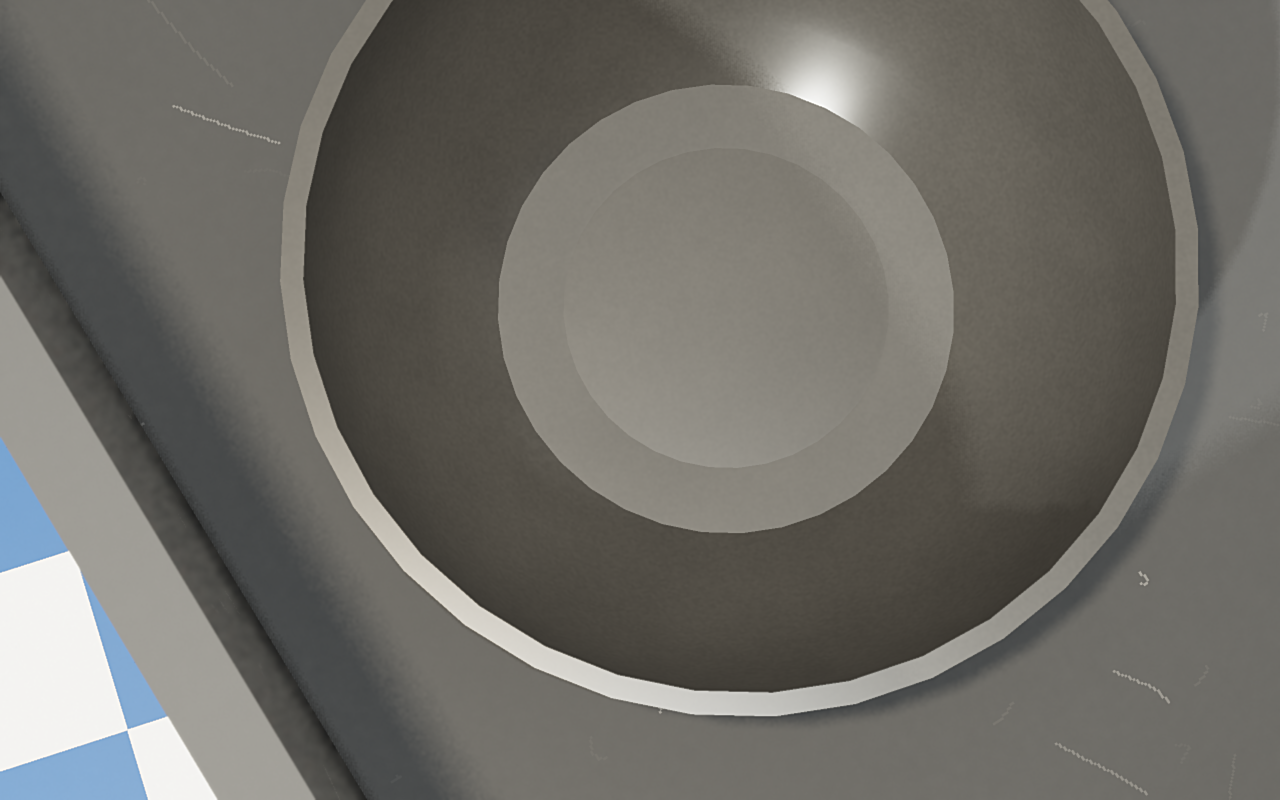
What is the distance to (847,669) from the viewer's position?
0.398m

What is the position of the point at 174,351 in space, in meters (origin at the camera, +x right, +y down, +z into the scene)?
(-0.067, -0.007, 0.433)

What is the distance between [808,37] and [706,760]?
0.104m

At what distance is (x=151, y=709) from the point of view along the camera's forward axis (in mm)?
428

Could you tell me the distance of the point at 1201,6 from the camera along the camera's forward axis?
0.445 meters

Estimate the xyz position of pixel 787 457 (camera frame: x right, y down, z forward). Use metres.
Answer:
(0.021, 0.008, 0.429)

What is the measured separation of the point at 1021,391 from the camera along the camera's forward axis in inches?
16.67

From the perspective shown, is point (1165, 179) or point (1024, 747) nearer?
point (1165, 179)

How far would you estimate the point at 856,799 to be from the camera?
0.426 metres

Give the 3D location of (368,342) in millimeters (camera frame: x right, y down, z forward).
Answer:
(-37, -8, 413)

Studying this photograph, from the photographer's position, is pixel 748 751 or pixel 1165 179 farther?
pixel 748 751

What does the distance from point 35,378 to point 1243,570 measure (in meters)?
0.192

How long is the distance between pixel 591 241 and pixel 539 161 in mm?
14

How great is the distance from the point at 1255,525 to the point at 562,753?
0.343 ft

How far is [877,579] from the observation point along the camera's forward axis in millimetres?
417

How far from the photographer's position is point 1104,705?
429mm

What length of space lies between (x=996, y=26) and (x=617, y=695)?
0.110 metres

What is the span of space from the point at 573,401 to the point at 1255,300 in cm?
10.0

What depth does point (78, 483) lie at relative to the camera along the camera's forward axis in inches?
12.29

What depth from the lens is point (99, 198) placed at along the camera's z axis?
1.432 feet
